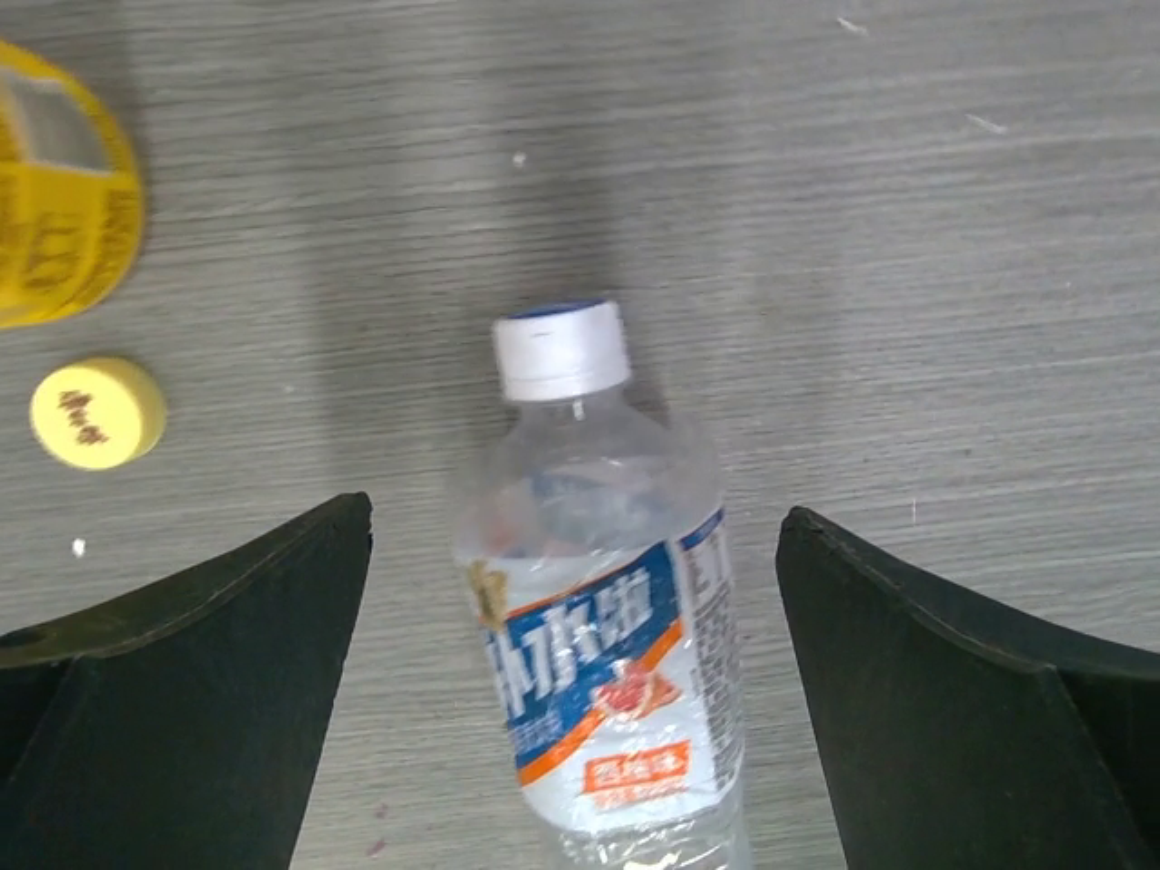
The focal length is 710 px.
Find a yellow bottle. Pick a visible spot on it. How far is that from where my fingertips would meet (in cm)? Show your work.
Where the fingertips would meet: pixel (569, 520), depth: about 14.9 cm
Yellow bottle: pixel (69, 180), depth: about 15.3 cm
Forward = object depth - fingertip depth = 15.3 - 14.9 = 0.4 cm
Right of the fingertips: about -10.9 cm
Down from the fingertips: about -7.3 cm
Straight-line distance = sqrt(forward^2 + right^2 + down^2) = sqrt(0.4^2 + (-10.9)^2 + (-7.3)^2) = 13.1 cm
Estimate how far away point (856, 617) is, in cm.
10.5
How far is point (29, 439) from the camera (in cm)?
20.0
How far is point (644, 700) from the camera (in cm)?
15.6
